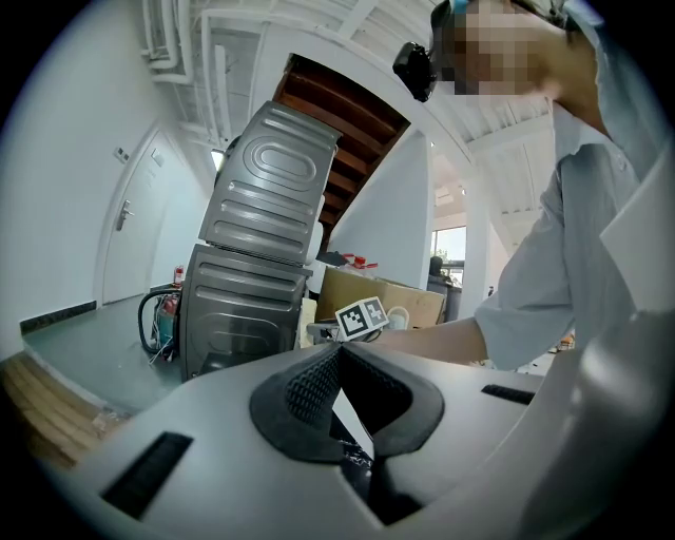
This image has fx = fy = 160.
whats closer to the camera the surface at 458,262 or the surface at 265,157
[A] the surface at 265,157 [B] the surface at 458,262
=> A
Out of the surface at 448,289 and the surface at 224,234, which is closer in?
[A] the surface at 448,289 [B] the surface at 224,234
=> B
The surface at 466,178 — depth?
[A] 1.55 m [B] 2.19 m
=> A
